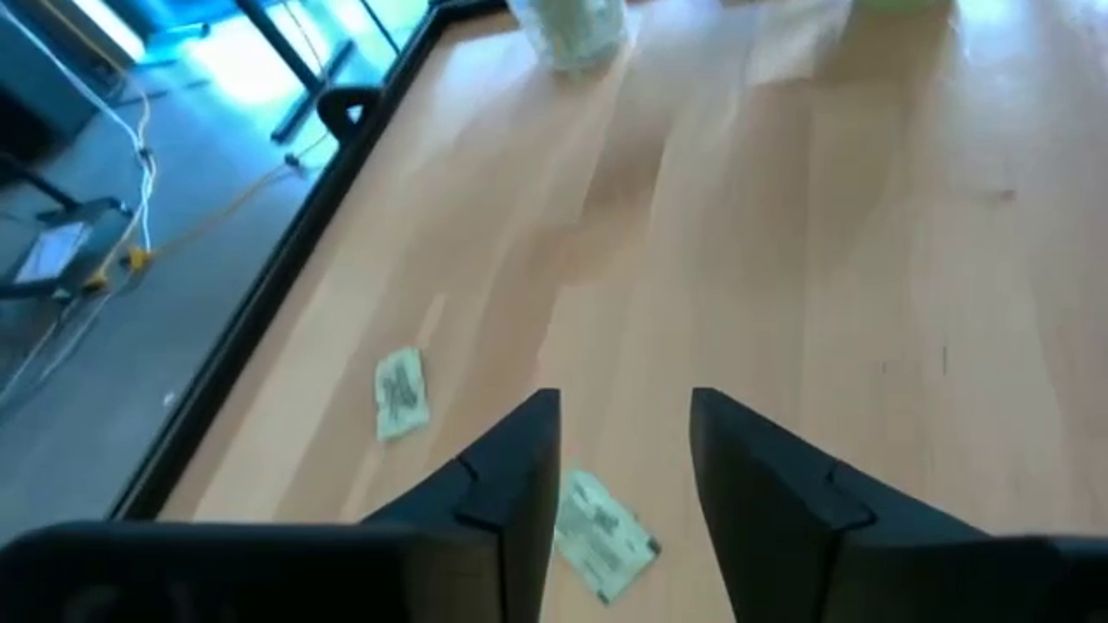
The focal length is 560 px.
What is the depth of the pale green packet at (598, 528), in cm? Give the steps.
Physical size ≈ 3.6 cm
Opposite edges: (566, 561), (622, 504)
Apparent size = √((622 − 566)² + (561 − 504)²) = 80 px
Distance = focal length × physical size ÷ apparent size = 560 × 3.6 ÷ 80 = 25.2 cm
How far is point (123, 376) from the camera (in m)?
2.115
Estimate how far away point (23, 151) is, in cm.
316.0
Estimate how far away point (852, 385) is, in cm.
25.5
